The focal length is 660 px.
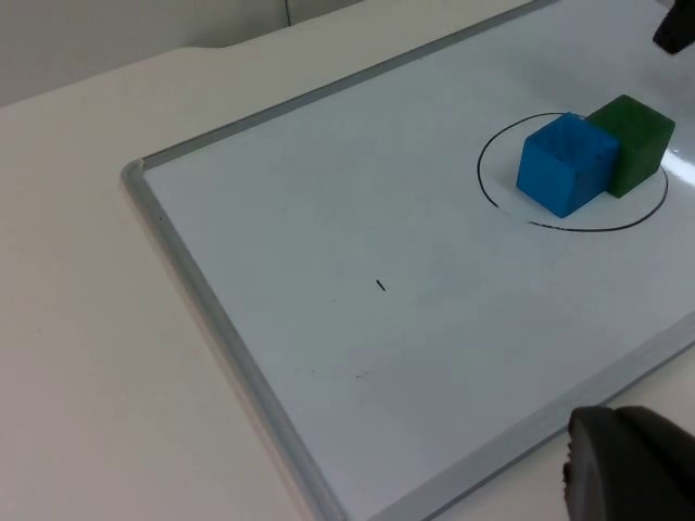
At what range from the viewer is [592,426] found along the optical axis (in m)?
0.11

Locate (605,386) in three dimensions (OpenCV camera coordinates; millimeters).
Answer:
(160, 73, 425)

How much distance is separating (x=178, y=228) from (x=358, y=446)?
242 mm

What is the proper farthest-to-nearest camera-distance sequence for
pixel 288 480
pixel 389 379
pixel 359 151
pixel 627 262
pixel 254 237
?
pixel 359 151, pixel 254 237, pixel 627 262, pixel 389 379, pixel 288 480

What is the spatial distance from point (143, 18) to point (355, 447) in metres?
0.51

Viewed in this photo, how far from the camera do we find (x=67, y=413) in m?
0.44

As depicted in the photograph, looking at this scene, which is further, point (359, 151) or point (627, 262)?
point (359, 151)

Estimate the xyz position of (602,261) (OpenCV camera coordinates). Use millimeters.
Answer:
(183, -8, 490)

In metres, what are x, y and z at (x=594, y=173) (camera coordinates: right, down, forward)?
(0.181, -0.074, 0.499)

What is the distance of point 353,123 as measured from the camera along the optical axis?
2.017 ft

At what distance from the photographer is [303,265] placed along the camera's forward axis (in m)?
0.51

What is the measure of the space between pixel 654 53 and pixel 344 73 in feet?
0.99

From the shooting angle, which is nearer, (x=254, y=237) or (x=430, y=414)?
(x=430, y=414)

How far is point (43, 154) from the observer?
0.61 meters

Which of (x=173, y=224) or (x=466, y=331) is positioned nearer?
(x=466, y=331)

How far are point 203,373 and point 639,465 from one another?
1.259 feet

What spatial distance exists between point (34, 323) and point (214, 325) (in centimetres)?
13.2

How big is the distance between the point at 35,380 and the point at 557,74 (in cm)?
52.3

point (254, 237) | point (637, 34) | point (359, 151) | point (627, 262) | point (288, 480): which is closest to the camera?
point (288, 480)

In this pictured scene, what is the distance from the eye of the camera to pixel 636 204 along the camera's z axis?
20.66 inches

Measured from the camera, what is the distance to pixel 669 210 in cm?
51.9

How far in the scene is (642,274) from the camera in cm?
48.0

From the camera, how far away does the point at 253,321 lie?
474 millimetres
